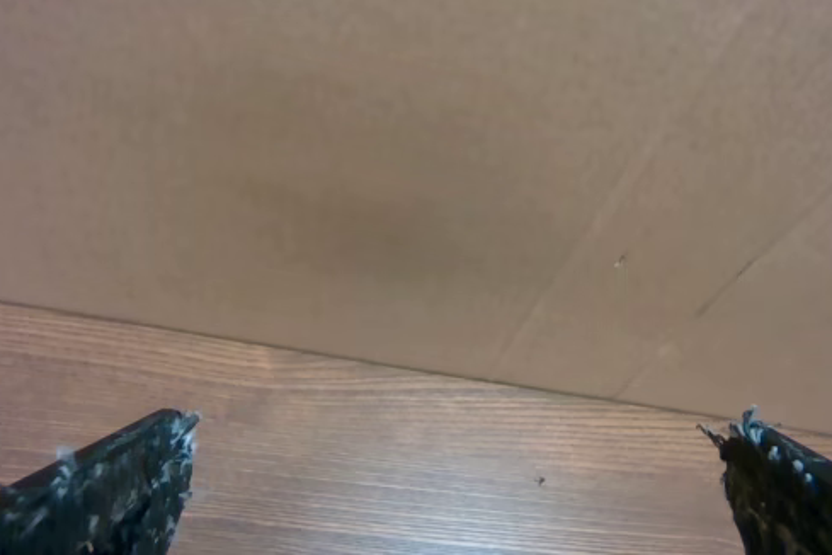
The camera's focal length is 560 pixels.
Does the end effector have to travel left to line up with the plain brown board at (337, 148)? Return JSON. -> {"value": true}
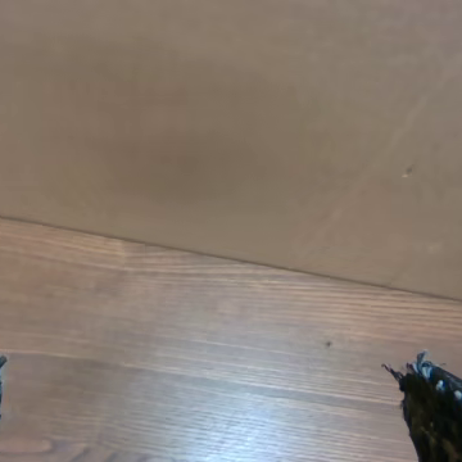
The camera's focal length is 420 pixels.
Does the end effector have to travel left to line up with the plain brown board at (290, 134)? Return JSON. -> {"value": false}
